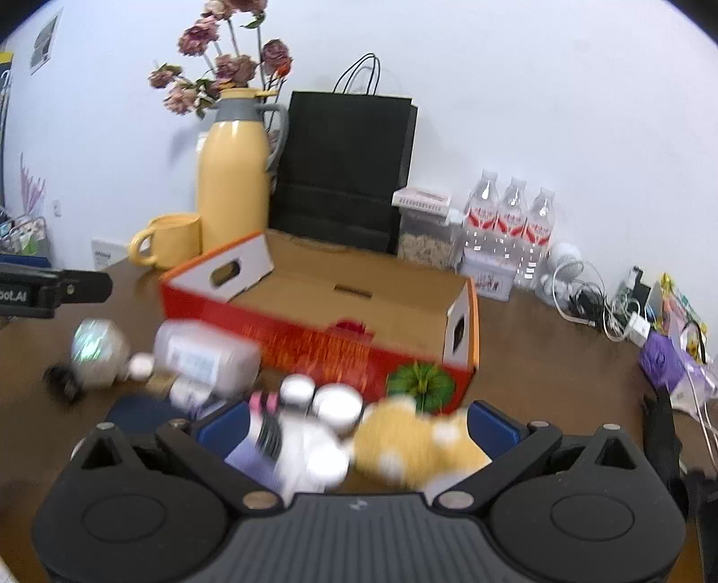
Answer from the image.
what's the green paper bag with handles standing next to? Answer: the bag's black, and it's by the yellow jug
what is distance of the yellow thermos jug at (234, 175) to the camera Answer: Around 49.8 cm.
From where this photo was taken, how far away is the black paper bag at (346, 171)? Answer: Around 58.6 cm.
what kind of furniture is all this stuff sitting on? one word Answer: table
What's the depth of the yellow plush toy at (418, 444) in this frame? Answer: Around 21.0 cm.
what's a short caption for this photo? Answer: robot gripper facing a cluttered tabletop
